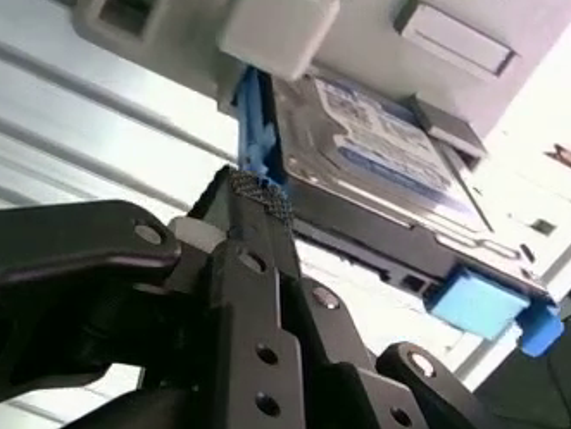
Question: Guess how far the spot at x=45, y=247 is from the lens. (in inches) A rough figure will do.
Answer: The depth is 4 in.

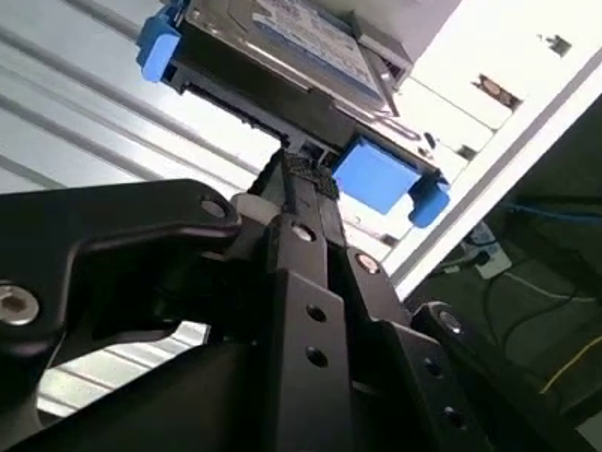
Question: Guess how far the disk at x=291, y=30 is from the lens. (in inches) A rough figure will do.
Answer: The depth is 9 in.

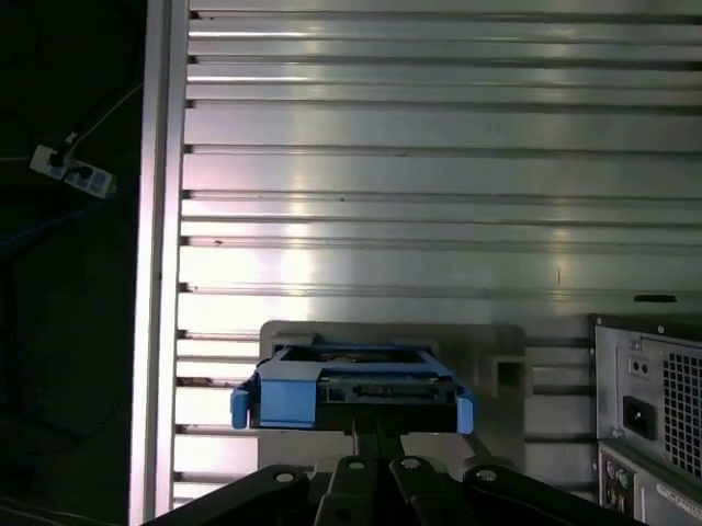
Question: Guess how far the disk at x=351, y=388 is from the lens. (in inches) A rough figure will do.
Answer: The depth is 8 in.

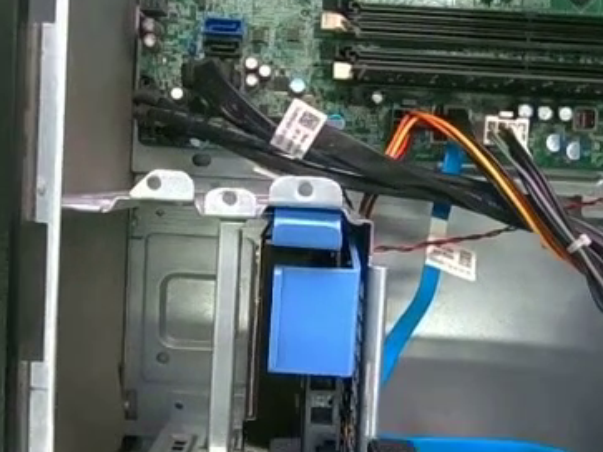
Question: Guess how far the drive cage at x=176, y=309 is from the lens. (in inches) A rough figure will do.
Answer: The depth is 12 in.

